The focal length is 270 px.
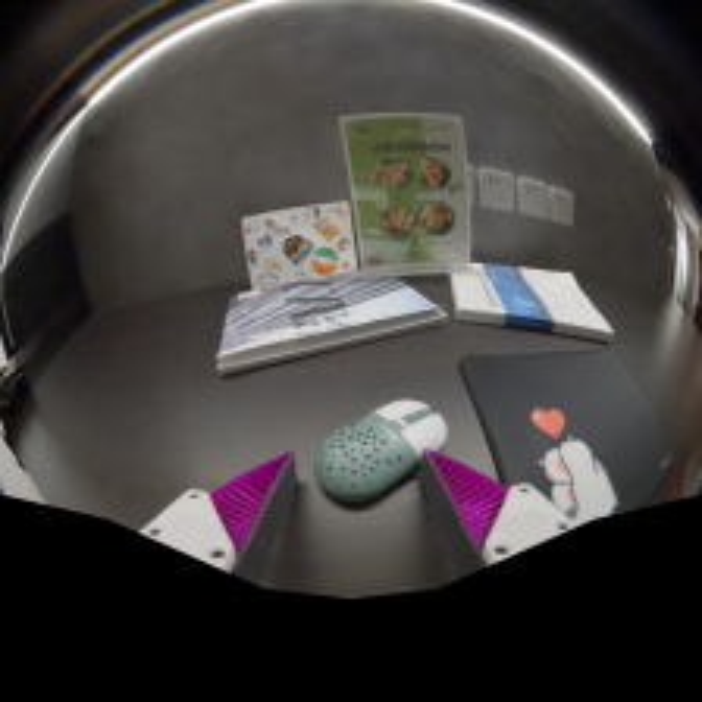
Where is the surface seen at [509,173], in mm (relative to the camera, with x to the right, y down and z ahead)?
(342, -382, 422)

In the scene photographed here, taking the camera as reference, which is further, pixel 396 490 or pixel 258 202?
pixel 258 202

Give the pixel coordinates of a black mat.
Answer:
[581, 434]

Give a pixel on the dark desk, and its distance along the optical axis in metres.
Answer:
(158, 393), 0.279 metres

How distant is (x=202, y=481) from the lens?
7.26 inches

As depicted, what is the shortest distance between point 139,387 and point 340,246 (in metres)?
0.428

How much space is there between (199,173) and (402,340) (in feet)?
1.773

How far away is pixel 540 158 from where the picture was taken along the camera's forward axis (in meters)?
0.382

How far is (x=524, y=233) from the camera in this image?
49.7cm

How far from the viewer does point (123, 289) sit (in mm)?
555

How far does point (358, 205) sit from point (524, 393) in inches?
15.04

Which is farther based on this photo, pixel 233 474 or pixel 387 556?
pixel 233 474

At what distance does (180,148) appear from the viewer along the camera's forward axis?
377 millimetres

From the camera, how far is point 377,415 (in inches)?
7.83

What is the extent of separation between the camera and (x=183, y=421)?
0.792 ft

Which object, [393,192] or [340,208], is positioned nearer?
[393,192]

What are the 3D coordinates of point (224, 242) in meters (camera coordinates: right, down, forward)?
(-0.278, -0.234, 0.519)

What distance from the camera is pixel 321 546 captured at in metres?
0.145

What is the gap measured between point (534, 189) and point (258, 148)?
599 mm
